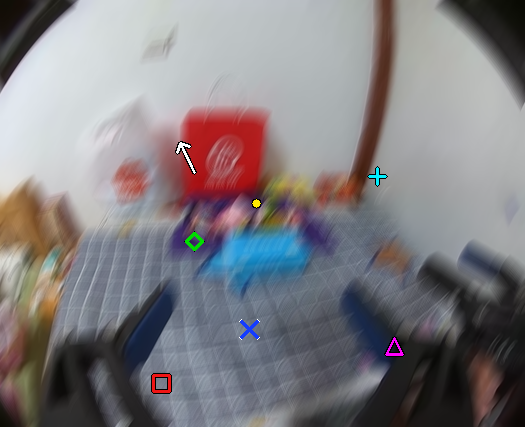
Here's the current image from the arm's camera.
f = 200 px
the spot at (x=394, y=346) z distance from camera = 5.5 cm
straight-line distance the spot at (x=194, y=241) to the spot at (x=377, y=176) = 73.4 cm
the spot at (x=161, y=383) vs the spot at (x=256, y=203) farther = the spot at (x=256, y=203)
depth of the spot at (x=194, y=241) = 41.3 cm
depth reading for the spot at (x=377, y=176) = 71.1 cm
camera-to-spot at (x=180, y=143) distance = 56.8 cm
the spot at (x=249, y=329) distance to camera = 29.2 cm
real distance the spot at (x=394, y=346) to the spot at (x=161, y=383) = 29.5 cm
